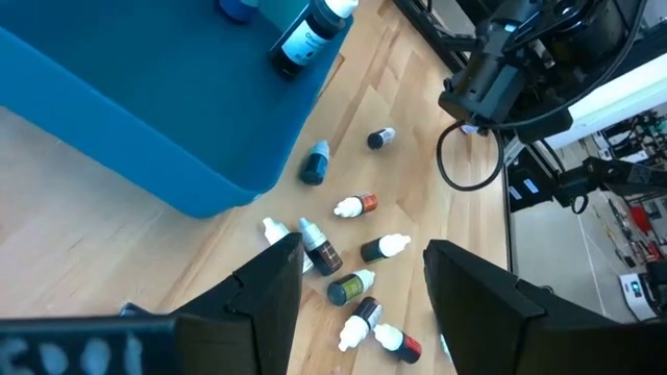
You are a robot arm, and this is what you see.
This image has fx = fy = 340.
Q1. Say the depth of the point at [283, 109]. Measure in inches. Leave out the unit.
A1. 11.4

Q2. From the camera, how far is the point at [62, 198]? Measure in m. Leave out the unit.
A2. 0.184

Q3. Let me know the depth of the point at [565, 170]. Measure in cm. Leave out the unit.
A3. 84.6

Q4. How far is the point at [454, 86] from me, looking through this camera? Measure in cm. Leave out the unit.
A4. 35.4

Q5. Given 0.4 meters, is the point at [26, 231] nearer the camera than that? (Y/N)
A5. Y

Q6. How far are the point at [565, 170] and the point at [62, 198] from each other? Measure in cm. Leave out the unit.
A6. 98.7

